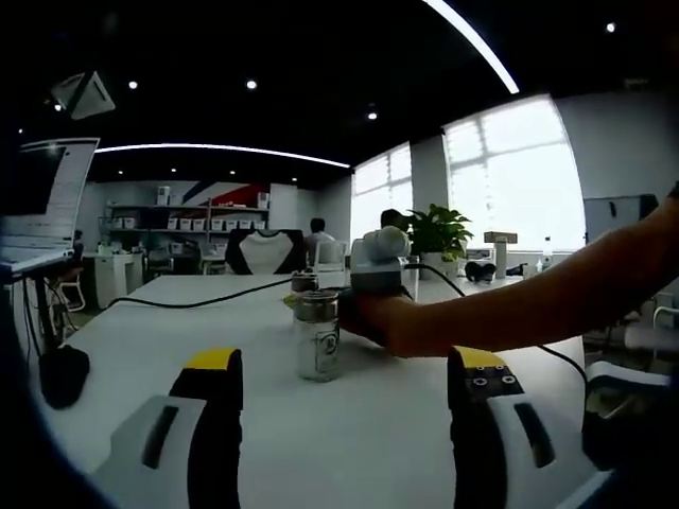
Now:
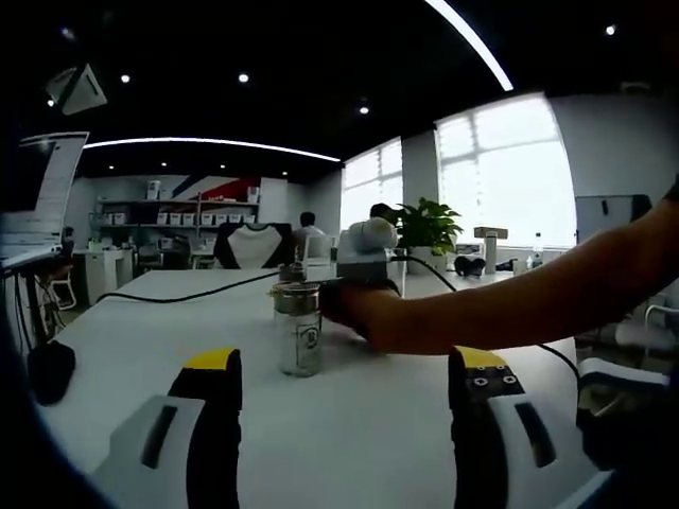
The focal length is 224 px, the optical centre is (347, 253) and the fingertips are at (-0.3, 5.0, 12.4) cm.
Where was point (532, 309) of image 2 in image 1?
[541, 313]
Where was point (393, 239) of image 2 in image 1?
[406, 247]
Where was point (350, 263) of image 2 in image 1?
[365, 272]
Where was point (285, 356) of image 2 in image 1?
[304, 362]
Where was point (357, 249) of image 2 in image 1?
[371, 259]
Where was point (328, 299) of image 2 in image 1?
[346, 307]
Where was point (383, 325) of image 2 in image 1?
[398, 330]
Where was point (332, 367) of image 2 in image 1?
[350, 373]
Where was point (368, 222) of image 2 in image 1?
[381, 231]
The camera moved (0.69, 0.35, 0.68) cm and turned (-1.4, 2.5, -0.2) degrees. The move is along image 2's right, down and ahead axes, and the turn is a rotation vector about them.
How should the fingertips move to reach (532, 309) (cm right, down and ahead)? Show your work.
In image 1: (541, 313)
Lens distortion: too large to triangulate
Estimated depth ~ 13.6 cm
Right of the camera ~ 15.7 cm
Down from the camera ~ 4.7 cm
Offset = (right, down, depth) - fingertips = (15.7, 4.7, 13.6) - (-0.3, 5.0, 12.4) = (16.0, -0.3, 1.2) cm
Between the fingers? no
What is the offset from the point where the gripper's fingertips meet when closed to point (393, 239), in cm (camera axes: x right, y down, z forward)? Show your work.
In image 1: (406, 247)
Lens distortion: small
Without the rotation = (406, 247) rotated by (1.4, -2.5, 0.2) degrees = (396, 242)
Disparity in x = 396 - 393 = 3 px, too small to triangulate
Estimated depth ~ 25.9 cm
Right of the camera = (x - centre x) * depth / focal length = (393 - 347) * 25.9 / 224 = 5.3 cm
Down from the camera = (y - centre y) * depth / focal length = (239 - 253) * 25.9 / 224 = -1.6 cm
Offset = (right, down, depth) - fingertips = (5.3, -1.6, 25.9) - (-0.3, 5.0, 12.4) = (5.6, -6.6, 13.5) cm
Between the fingers? no
